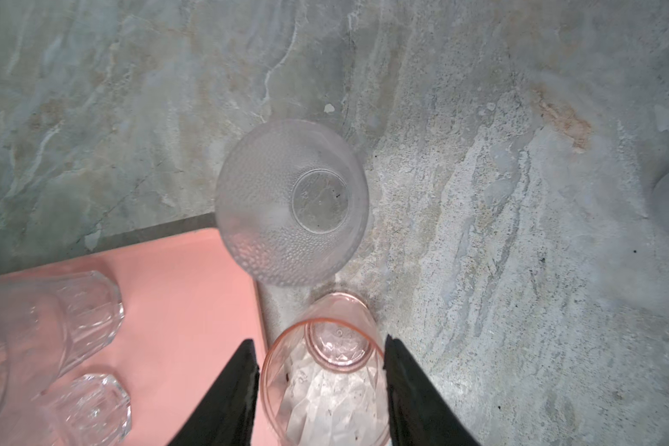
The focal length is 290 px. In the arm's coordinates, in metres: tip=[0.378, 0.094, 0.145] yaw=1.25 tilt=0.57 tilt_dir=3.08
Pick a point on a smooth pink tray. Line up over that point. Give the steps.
Smooth pink tray: at (190, 295)
Where the gripper would land: (343, 273)
Offset right in the picture ≈ -0.134 m
Offset up in the picture ≈ -0.021 m
Picture right, in the arm's axes = (cos(yaw), sin(yaw)) = (cos(1.25), sin(1.25)) = (0.315, 0.949)
Picture up, in the arm's axes = (-sin(yaw), cos(yaw)) = (-0.949, 0.315)
Move = offset right * picture right + offset up * picture up = -0.134 * (0.315, 0.949) + (-0.021) * (-0.949, 0.315) = (-0.022, -0.134) m
New position = tip + move = (0.378, 0.094) + (-0.022, -0.134) = (0.356, -0.040) m
Length of the move = sqrt((-0.022)^2 + (-0.134)^2) = 0.136 m
Already lined up (within 0.02 m)? 0.136 >= 0.02, so no
